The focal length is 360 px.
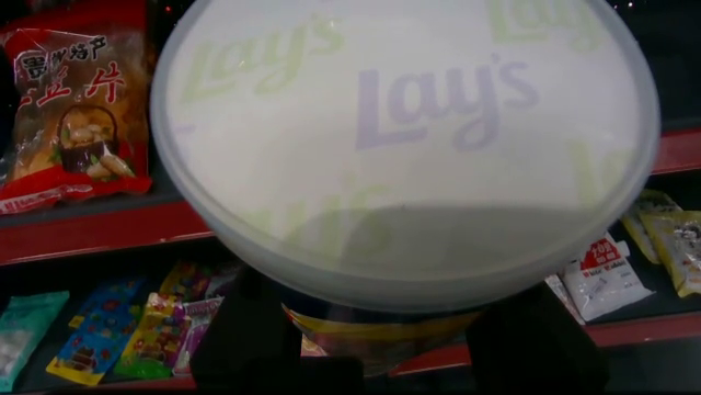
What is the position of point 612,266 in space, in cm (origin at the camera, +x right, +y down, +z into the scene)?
(48.2, 11.6, 66.1)

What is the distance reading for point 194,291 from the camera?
75.3 centimetres

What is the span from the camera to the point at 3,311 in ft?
2.54

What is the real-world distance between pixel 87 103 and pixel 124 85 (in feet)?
0.14

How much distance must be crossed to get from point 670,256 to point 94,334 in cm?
114.3

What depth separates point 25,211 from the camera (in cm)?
37.6

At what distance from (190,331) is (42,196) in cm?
39.2

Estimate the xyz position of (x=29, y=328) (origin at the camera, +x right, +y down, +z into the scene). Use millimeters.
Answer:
(-672, 259, 733)

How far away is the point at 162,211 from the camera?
0.35m

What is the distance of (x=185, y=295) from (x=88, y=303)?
22.5 centimetres

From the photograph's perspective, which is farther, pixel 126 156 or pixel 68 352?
pixel 68 352

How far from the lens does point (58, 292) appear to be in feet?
2.60

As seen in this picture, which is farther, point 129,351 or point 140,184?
point 129,351

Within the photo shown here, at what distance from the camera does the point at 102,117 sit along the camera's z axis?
1.233 feet

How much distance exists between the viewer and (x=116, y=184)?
1.206ft

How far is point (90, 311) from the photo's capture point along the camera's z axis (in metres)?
0.75

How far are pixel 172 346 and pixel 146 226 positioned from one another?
16.44 inches

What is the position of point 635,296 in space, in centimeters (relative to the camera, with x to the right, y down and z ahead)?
(50.7, 16.8, 64.0)

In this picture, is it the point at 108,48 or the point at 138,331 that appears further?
the point at 138,331

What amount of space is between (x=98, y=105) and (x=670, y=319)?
921mm

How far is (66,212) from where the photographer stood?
36.5cm
